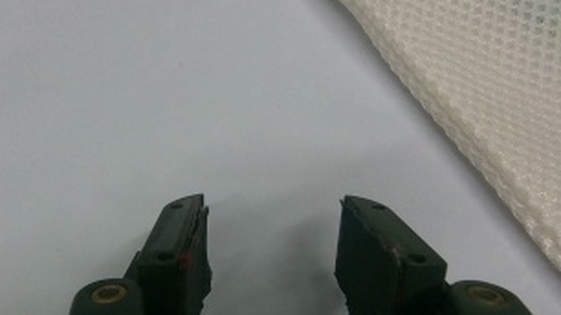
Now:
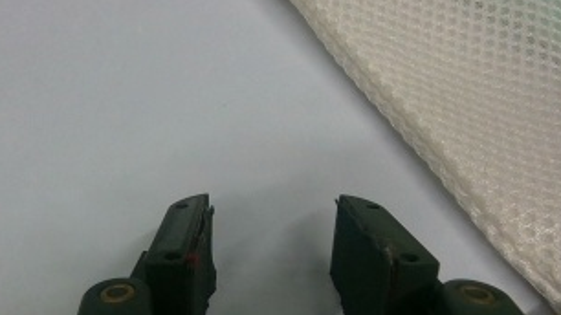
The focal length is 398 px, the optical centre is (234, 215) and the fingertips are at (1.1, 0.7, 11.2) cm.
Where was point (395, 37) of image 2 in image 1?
[453, 48]
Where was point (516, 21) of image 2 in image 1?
out of view
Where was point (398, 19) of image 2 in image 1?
[457, 30]
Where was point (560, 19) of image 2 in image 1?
out of view
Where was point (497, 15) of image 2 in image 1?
[559, 30]
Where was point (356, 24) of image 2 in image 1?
[414, 33]
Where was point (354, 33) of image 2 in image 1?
[412, 42]
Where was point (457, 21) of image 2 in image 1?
[516, 34]
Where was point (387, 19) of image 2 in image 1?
[446, 29]
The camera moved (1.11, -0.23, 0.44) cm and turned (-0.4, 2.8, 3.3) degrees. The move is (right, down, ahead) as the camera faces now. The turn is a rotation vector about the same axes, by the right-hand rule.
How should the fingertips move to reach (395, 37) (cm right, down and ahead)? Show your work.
Same point in image 1: (453, 48)
Lens distortion: small
Corrected for the turn = (453, 48) rotated by (0.4, -2.8, -3.3) degrees = (419, 37)
Disparity in x = 419 − 395 = 24 px
Pixels from centre = 419 − 234 = 185 px
Depth = (focal length × move right − pixels from centre × move ahead) ÷ disparity = (398 × 1.11 − 185 × 0.44) ÷ 24 = (441.78 − 81.4) ÷ 24 = 360.38 ÷ 24 = 15.0 cm
Right of the camera = (x − centre x) × depth ÷ focal length = (395 − 234) × 15.0 ÷ 398 = 6.1 cm
Down from the camera = (y − centre y) × depth ÷ focal length = (37 − 215) × 15.0 ÷ 398 = -6.7 cm
Offset = (right, down, depth) − fingertips = (6.1, -6.7, 15.0) − (1.1, 0.7, 11.2) = (5.0, -7.4, 3.8) cm
Between the fingers? no
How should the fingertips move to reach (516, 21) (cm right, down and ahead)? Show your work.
Same point in image 1: out of view, so can't triangulate
Depth ≈ 14.0 cm
Right of the camera = (x − centre x) × depth ÷ focal length = (516 − 234) × 14.0 ÷ 398 = 9.9 cm
Down from the camera = (y − centre y) × depth ÷ focal length = (21 − 215) × 14.0 ÷ 398 = -6.8 cm
Offset = (right, down, depth) − fingertips = (9.9, -6.8, 14.0) − (1.1, 0.7, 11.2) = (8.8, -7.5, 2.8) cm
Between the fingers? no
